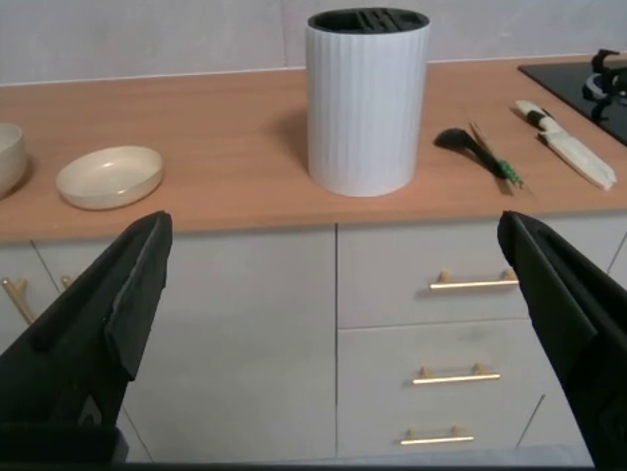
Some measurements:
**The spot at pixel x=301, y=407 — depth? In centimetres, please.**
78.0

**The spot at pixel x=293, y=361 — depth? In centimetres, please.**
69.5

**The spot at pixel x=161, y=46 — depth? In centimetres, please.**
91.2

**The spot at pixel x=98, y=90 — depth? In centimetres, please.**
89.9

